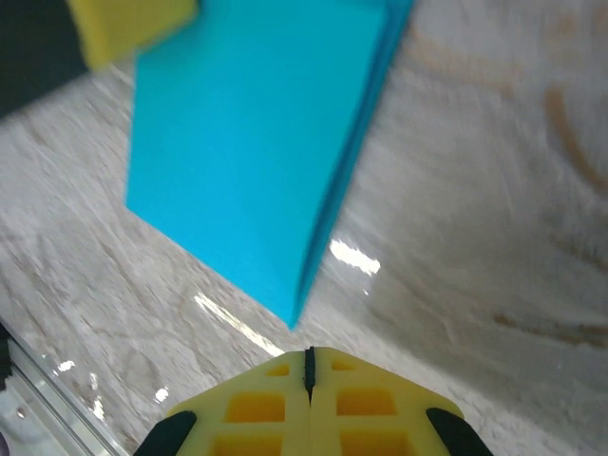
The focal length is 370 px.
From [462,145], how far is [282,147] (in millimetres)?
48

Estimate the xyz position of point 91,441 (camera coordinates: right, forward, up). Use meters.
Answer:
(-0.146, 0.251, -0.146)

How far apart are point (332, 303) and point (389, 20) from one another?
76mm

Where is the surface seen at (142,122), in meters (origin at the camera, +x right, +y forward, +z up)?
(-0.062, 0.139, 0.040)

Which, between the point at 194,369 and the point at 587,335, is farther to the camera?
the point at 194,369

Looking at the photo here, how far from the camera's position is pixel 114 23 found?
8.9 centimetres

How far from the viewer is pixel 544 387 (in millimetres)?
85

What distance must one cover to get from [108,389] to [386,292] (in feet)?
0.64

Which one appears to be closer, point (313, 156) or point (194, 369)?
point (313, 156)

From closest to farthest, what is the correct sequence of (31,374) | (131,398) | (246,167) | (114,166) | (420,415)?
(420,415) < (246,167) < (114,166) < (131,398) < (31,374)

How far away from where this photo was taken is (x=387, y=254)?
0.10 meters

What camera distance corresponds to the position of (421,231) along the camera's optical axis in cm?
9.2

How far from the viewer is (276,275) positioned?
120mm

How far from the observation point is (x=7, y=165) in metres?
0.22

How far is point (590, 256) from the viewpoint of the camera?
7.4cm

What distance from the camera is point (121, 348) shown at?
0.19 meters

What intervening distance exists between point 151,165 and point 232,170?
43 millimetres

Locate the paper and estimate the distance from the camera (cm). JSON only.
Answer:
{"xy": [248, 153], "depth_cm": 11.4}
